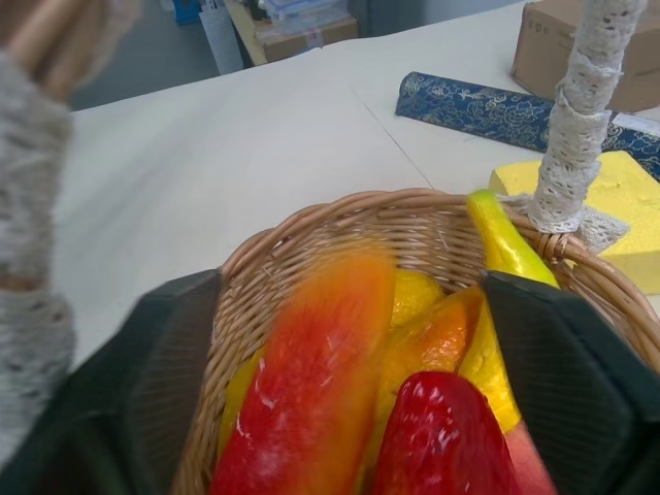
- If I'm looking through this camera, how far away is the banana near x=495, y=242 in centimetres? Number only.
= 16.9
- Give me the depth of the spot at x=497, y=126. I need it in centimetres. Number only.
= 41.2
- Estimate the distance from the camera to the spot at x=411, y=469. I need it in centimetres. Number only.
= 11.8
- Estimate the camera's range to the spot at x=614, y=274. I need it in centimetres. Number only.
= 17.4
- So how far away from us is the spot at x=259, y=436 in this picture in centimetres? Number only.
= 13.8
